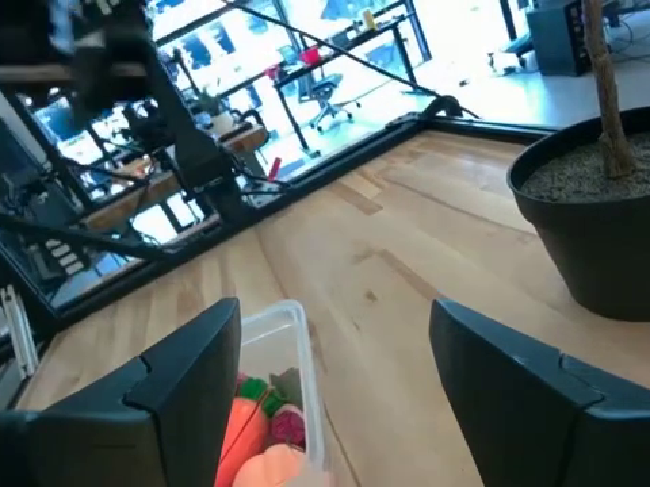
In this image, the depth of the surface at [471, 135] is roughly 66.2 cm.
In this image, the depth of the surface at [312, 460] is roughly 21.5 cm.
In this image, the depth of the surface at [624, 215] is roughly 22.7 cm.
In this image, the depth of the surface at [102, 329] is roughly 63.5 cm.
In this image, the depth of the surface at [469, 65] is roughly 388.8 cm.
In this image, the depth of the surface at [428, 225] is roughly 49.1 cm.
